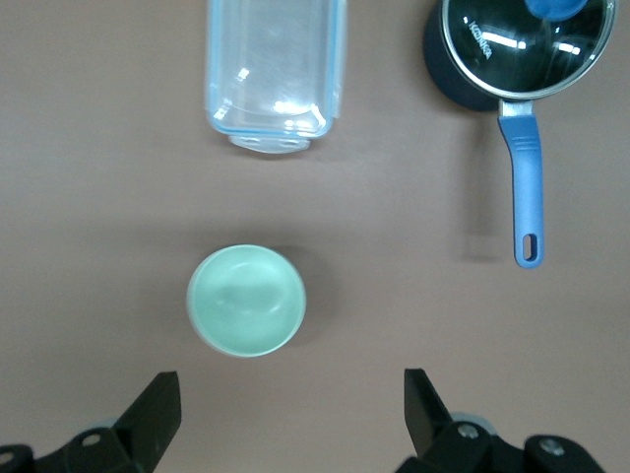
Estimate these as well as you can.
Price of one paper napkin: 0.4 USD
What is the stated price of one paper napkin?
One paper napkin costs 0.4 USD.
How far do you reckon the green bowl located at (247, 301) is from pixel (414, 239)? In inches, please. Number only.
8.9
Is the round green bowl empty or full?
The bowl is empty.
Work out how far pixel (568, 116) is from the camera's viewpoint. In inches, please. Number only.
18.3
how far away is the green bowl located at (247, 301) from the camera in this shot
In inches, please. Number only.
19.2
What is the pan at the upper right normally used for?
It is normally used for cooking food on a stove.
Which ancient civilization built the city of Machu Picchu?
The Inca civilization
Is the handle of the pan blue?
Yes, it is blue.
